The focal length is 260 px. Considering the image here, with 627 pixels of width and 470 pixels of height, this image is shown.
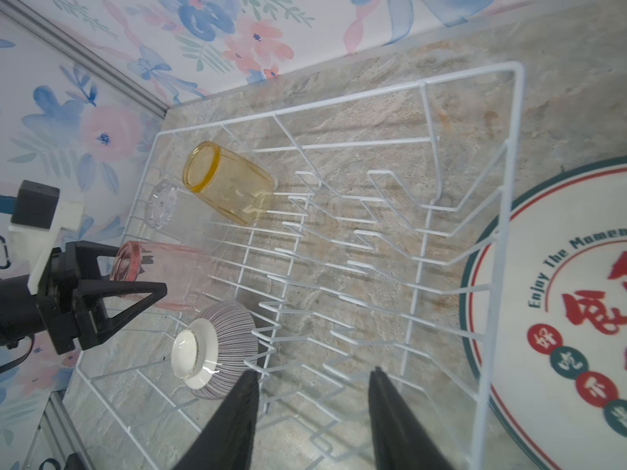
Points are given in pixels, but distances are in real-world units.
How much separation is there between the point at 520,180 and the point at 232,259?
37.0 centimetres

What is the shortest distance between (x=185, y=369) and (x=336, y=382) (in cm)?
16.3

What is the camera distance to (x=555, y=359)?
174 millimetres

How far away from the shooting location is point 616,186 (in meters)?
0.173

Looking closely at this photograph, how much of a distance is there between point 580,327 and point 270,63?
0.531 meters

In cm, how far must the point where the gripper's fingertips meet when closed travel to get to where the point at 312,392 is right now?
22.5

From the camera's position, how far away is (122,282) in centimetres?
27.9

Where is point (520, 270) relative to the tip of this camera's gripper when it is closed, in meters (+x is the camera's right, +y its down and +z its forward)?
(0.154, -0.026, 0.100)

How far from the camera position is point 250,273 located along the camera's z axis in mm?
386

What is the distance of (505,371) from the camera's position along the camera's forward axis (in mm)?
180

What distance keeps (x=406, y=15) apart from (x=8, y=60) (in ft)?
2.483

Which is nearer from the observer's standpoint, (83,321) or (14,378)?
(83,321)

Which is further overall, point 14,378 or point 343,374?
point 14,378

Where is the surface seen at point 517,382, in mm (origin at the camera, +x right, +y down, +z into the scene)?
(136, 93, 176)

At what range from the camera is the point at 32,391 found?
0.602 meters

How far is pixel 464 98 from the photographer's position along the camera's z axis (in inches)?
11.16

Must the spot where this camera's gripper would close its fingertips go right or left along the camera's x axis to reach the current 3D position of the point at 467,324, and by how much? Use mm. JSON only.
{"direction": "right", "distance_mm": 114}

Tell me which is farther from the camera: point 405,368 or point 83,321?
point 83,321

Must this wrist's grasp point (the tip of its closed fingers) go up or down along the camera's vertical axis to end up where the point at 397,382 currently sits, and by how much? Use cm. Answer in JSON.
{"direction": "down", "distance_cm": 8.0}

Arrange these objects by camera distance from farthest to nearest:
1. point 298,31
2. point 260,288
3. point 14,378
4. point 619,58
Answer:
point 14,378, point 298,31, point 260,288, point 619,58

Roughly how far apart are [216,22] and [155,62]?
236 mm

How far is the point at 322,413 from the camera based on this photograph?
27.8cm

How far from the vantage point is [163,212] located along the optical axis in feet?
1.124

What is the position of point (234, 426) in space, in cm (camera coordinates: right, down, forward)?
(-2.1, 4.7, 6.8)

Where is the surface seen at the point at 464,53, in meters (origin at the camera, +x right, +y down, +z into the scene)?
(0.170, -0.191, 0.296)

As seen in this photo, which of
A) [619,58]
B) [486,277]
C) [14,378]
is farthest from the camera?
[14,378]

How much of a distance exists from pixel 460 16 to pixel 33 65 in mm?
807
